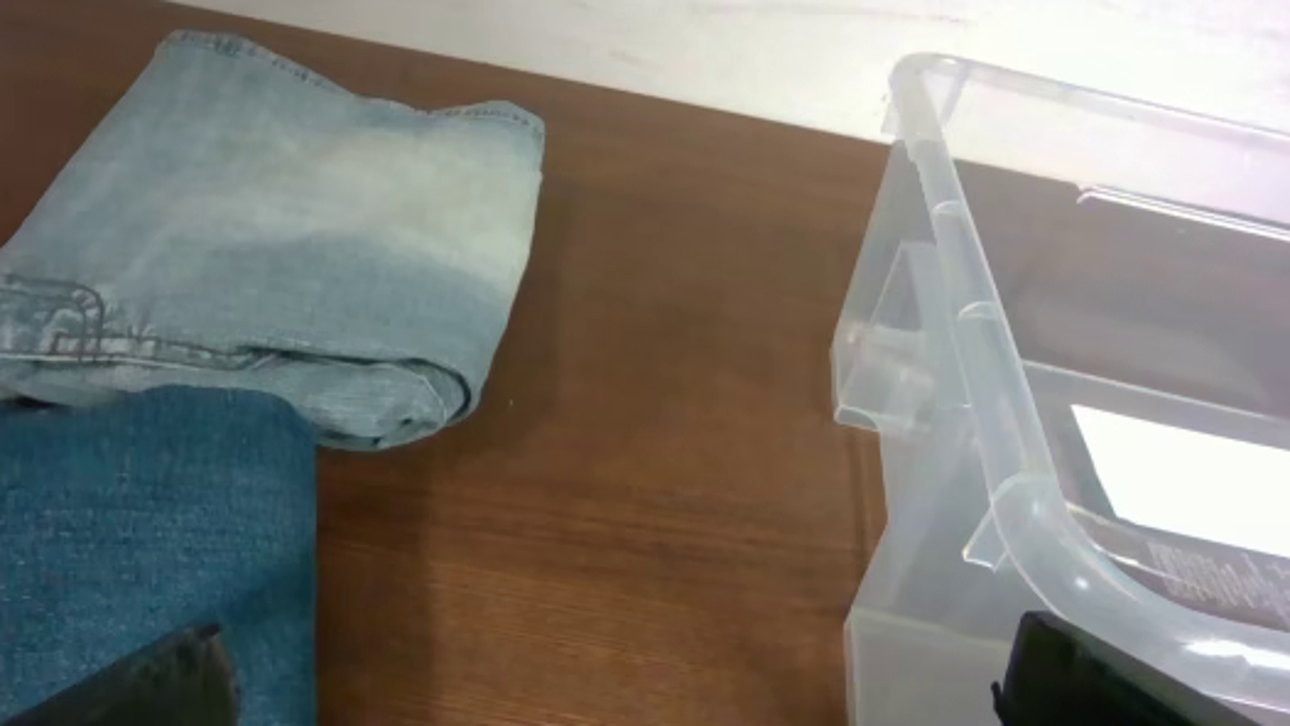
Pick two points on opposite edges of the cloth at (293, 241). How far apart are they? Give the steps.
Real size: about 18.8 cm
Edge pixels: (33, 211), (522, 269)
Size in pixels = sqrt((522 - 33)^2 + (269 - 211)^2) = 492 px
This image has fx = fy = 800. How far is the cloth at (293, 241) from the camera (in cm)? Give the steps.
Depth = focal length * real size / size in pixels = 800 * 18.8 / 492 = 30.6 cm
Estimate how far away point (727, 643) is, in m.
0.267
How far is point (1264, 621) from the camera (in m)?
0.305
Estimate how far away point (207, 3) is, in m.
0.589
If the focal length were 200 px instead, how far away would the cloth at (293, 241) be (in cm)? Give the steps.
Depth = focal length * real size / size in pixels = 200 * 18.8 / 492 = 7.6 cm
